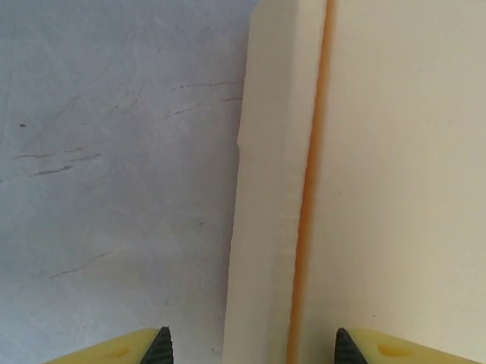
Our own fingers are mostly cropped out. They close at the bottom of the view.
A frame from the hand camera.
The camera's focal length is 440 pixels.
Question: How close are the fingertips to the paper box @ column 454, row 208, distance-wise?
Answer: 5.9 centimeters, roughly.

